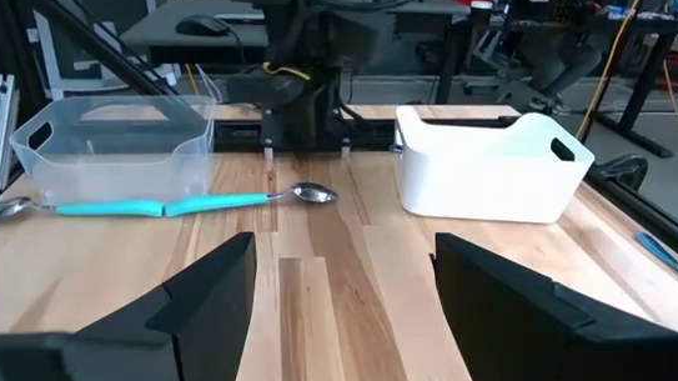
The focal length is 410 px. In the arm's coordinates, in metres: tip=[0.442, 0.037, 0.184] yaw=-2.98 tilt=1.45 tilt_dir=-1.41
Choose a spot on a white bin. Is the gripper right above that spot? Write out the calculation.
White bin: at (480, 173)
Spot straight below the gripper: below the image
Offset right in the image ≈ 0.164 m
Offset up in the image ≈ 0.281 m
Image right, in the arm's axes = (cos(yaw), sin(yaw)) = (cos(-2.98), sin(-2.98)) = (-0.987, -0.161)
Image up, in the arm's axes = (-sin(yaw), cos(yaw)) = (0.161, -0.987)
Move = offset right * image right + offset up * image up = 0.164 * (-0.987, -0.161) + 0.281 * (0.161, -0.987) = (-0.117, -0.304) m
Goal = tip + move = (0.442, 0.037) + (-0.117, -0.304) = (0.325, -0.267) m
Distance to move = sqrt((-0.117)^2 + (-0.304)^2) = 0.326 m
Lined up (within 0.02 m)? 0.326 >= 0.02, so no
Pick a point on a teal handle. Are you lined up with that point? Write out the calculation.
Teal handle: at (216, 201)
Spot straight below the gripper: below the image
Offset right in the image ≈ -0.111 m
Offset up in the image ≈ 0.291 m
Image right, in the arm's axes = (cos(yaw), sin(yaw)) = (cos(-2.98), sin(-2.98)) = (-0.987, -0.161)
Image up, in the arm's axes = (-sin(yaw), cos(yaw)) = (0.161, -0.987)
Move = offset right * image right + offset up * image up = -0.111 * (-0.987, -0.161) + 0.291 * (0.161, -0.987) = (0.156, -0.269) m
Goal = tip + move = (0.442, 0.037) + (0.156, -0.269) = (0.598, -0.232) m
Distance to move = sqrt(0.156^2 + (-0.269)^2) = 0.311 m
Lined up (within 0.02 m)? 0.311 >= 0.02, so no
